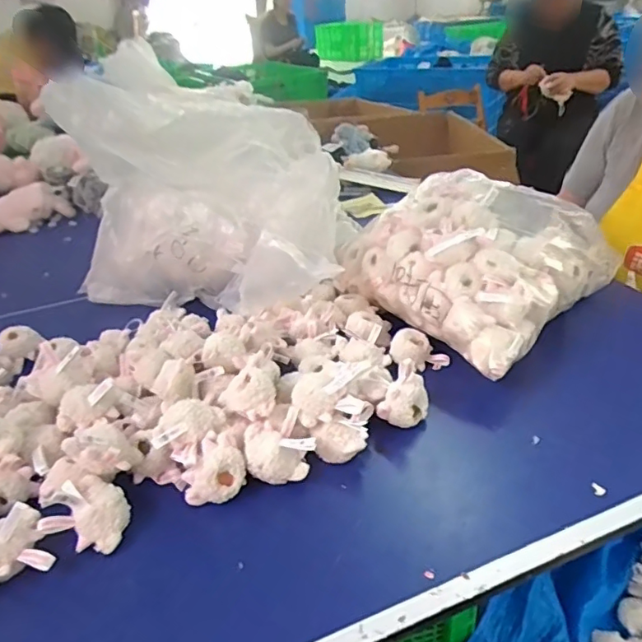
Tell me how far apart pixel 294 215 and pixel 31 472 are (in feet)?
1.434

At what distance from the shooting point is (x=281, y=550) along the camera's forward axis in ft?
1.685

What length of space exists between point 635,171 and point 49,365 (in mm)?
1018

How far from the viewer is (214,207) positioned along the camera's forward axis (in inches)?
33.07

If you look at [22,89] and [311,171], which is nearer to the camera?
[311,171]

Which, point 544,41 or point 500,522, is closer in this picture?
point 500,522

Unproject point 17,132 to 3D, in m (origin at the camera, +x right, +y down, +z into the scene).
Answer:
(-1.058, -0.656, 1.919)

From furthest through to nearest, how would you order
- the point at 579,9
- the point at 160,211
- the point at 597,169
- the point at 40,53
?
1. the point at 579,9
2. the point at 40,53
3. the point at 597,169
4. the point at 160,211

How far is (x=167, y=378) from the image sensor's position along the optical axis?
0.618m

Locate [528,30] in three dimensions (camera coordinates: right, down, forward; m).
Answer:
(0.849, -1.189, 2.248)

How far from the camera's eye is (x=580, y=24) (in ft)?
7.028

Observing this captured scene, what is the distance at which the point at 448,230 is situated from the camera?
0.734 metres

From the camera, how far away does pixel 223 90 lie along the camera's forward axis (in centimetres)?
183.4

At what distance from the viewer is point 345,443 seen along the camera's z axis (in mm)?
587

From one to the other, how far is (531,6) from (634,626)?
2.177 m

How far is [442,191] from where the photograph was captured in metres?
0.772

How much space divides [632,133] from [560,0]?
58.00 inches

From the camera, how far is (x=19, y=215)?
1309 millimetres

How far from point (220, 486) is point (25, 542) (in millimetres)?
181

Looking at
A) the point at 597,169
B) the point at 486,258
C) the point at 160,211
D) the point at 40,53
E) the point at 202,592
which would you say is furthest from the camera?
the point at 40,53

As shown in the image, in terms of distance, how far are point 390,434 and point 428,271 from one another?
0.225 metres

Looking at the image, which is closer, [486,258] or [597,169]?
[486,258]

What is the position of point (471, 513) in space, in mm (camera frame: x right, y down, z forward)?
(147, 188, 538)
